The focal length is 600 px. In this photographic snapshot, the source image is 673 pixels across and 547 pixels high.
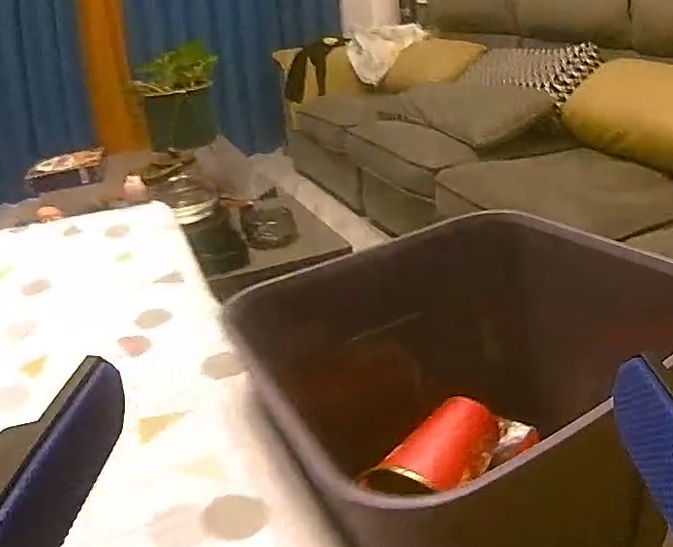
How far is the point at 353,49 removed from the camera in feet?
8.93

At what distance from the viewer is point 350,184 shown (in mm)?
2299

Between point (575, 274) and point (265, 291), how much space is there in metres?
0.20

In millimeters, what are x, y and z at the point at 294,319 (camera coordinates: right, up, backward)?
(-28, -31, -396)

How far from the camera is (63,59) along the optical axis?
9.382 feet

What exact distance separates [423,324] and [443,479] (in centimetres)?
12.1

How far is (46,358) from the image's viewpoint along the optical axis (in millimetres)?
413

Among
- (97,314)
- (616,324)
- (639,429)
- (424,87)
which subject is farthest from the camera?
(424,87)

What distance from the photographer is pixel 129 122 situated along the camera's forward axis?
10.192ft

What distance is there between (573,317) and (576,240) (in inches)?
2.14

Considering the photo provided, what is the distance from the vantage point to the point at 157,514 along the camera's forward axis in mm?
276

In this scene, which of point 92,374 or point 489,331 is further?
point 489,331

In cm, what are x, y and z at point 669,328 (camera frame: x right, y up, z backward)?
(18.9, -3.6, -30.5)

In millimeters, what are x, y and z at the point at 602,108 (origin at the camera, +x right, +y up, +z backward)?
(774, 465, -1567)

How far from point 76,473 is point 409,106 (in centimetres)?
207.7

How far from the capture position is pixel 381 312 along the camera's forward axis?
0.42 m

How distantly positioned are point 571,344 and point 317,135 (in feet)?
7.25

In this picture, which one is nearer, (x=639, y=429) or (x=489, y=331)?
(x=639, y=429)

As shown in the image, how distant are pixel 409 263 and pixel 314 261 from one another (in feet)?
2.39

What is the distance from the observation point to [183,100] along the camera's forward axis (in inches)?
53.68

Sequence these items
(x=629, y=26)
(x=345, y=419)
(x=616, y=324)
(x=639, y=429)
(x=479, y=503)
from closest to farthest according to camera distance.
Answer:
1. (x=639, y=429)
2. (x=479, y=503)
3. (x=616, y=324)
4. (x=345, y=419)
5. (x=629, y=26)

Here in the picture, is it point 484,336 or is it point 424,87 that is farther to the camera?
point 424,87

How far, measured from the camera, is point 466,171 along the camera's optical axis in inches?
62.01
